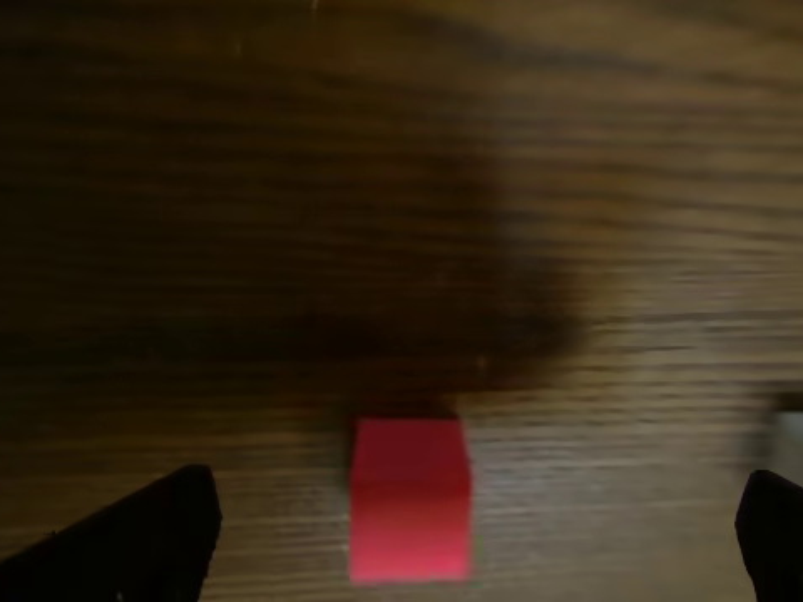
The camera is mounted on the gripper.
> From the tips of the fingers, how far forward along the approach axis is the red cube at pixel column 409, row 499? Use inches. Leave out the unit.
0.4
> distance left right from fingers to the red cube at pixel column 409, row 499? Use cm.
left by 1.4
